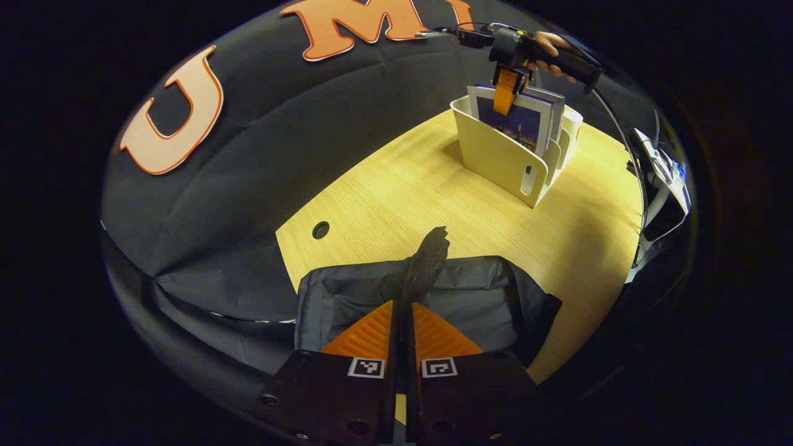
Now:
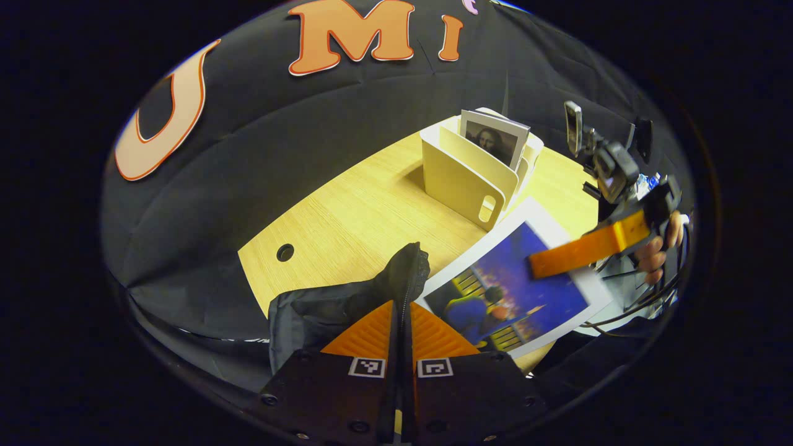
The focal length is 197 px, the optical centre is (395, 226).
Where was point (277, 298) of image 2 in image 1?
[308, 276]
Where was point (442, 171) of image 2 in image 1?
[479, 145]
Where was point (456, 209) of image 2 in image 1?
[497, 182]
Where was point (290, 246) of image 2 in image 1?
[326, 224]
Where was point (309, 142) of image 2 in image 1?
[339, 121]
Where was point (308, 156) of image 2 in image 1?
[339, 135]
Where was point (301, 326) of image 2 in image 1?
[331, 306]
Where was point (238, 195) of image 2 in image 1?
[272, 177]
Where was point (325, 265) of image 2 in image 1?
[360, 241]
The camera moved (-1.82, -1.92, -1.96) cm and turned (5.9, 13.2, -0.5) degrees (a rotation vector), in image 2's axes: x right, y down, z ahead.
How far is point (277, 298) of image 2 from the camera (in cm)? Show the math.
In image 1: (308, 276)
Lens distortion: too large to triangulate
Depth ≈ 29.3 cm
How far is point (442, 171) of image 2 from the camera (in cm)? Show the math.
In image 1: (479, 145)
Lens distortion: too large to triangulate
Depth ≈ 41.2 cm
